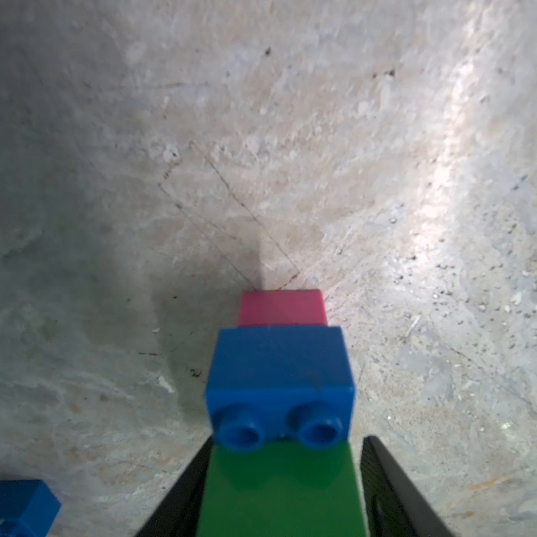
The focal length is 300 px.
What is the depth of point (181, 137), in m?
0.090
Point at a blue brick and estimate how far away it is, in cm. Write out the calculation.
Position in the image: (282, 386)
Endpoints: (206, 390), (354, 385)
Size in the image = √((354 - 206)² + (390 - 385)²) = 148 px
True size ≈ 3.3 cm
Depth = focal length · true size / size in the image = 300 · 3.3 / 148 = 6.7 cm
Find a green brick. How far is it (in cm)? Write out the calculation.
Position in the image: (285, 489)
Endpoints: (205, 489), (357, 489)
Size in the image = 357 - 205 = 152 px
True size ≈ 3.3 cm
Depth = focal length · true size / size in the image = 300 · 3.3 / 152 = 6.5 cm
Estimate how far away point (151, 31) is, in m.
0.077
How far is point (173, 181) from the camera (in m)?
0.096
